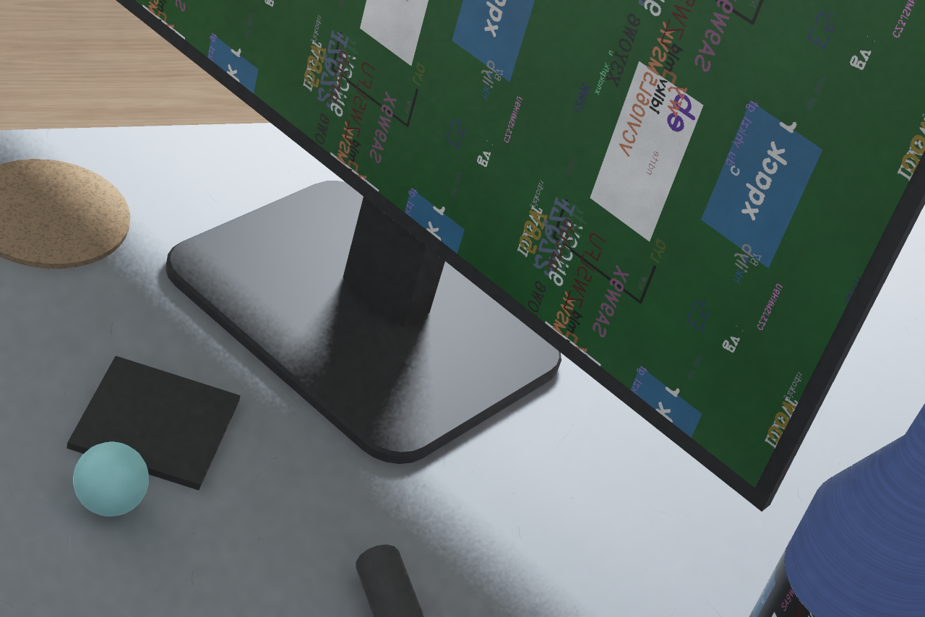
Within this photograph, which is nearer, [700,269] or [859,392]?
[700,269]

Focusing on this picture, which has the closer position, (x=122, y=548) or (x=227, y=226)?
(x=122, y=548)

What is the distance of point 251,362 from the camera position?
3.510 feet

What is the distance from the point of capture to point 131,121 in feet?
7.472

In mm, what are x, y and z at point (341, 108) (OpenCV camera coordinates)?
(-72, -120, 1060)

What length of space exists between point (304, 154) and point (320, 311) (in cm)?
17.6

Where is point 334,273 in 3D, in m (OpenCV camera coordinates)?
(-0.082, -0.022, 1.135)

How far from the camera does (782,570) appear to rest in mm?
835

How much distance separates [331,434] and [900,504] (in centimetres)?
37.7

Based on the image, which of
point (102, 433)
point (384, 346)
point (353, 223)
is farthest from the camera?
point (353, 223)

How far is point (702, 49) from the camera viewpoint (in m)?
0.867

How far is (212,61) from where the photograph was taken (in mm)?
1127

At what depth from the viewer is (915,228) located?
4.443 feet

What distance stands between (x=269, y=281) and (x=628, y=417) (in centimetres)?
24.1

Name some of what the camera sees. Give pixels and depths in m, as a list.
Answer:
- tile (157, 420): 1.009 m

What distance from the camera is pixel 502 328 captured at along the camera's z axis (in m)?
1.134

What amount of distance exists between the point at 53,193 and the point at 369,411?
0.863 ft

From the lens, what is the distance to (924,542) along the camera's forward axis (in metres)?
0.778
